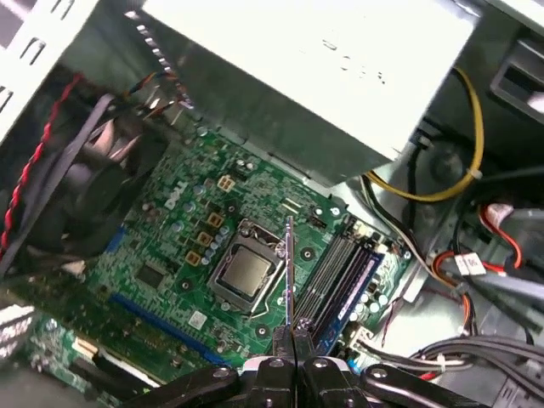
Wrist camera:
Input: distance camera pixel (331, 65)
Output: 147 mm
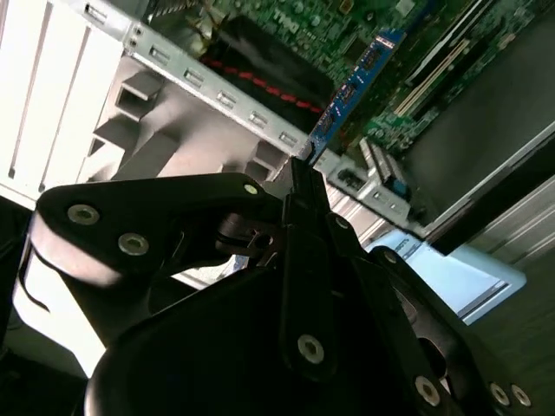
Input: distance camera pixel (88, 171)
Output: 434 mm
